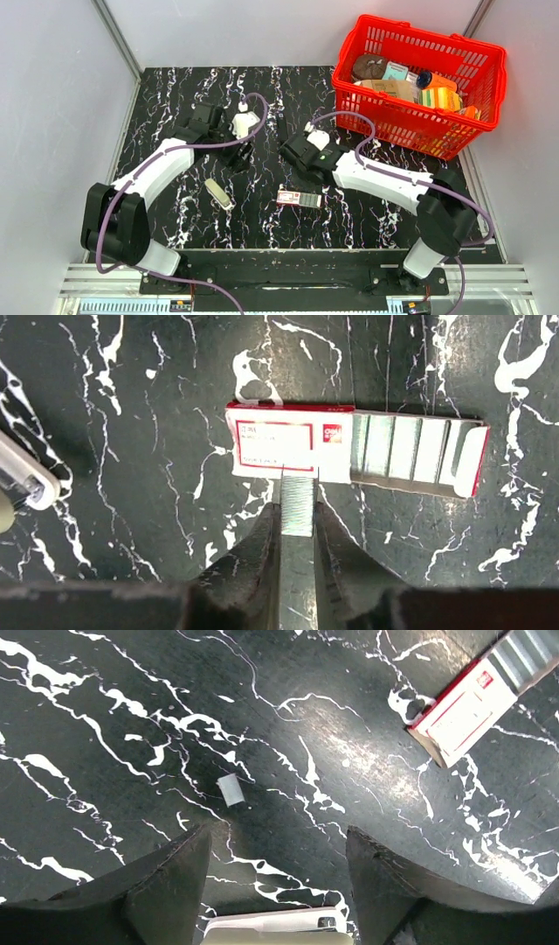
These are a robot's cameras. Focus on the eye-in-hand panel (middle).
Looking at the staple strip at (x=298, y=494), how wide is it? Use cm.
1.0 centimeters
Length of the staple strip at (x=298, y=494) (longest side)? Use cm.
2.0 centimeters
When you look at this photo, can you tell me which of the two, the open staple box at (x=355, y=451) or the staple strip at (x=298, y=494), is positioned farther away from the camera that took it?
the open staple box
